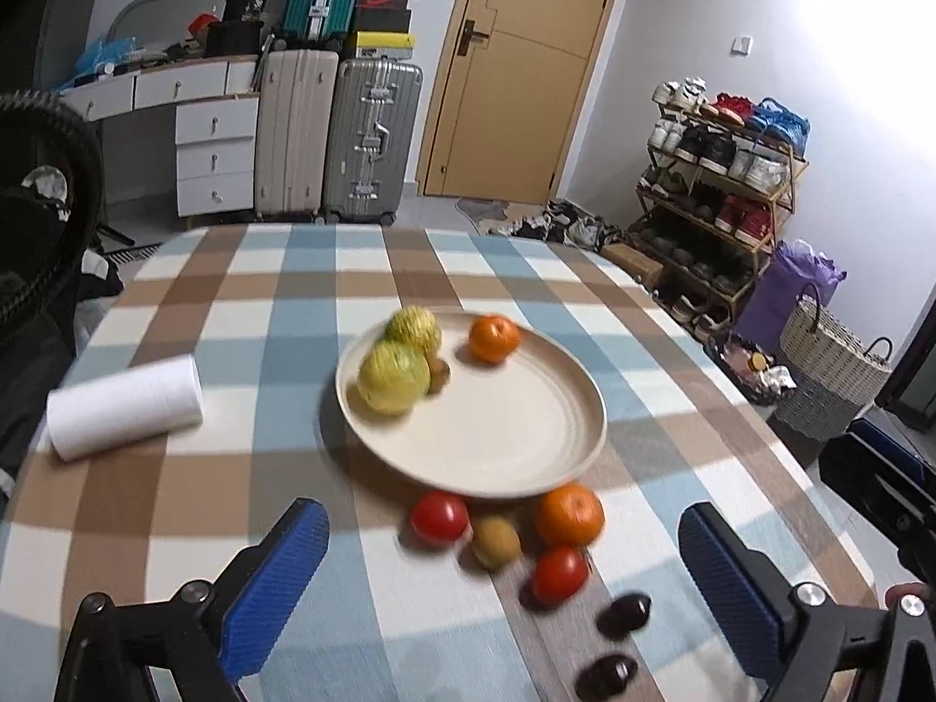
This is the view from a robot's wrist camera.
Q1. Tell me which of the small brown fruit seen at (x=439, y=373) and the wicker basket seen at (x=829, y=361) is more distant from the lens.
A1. wicker basket

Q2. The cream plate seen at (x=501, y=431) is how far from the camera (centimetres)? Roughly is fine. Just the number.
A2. 35

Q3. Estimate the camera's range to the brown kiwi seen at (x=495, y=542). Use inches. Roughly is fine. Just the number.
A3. 10

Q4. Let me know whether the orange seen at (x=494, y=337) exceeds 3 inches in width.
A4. no

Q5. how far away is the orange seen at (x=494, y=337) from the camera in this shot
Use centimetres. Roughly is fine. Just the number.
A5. 40

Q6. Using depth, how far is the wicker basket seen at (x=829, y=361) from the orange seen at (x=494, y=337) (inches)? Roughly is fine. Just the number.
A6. 45

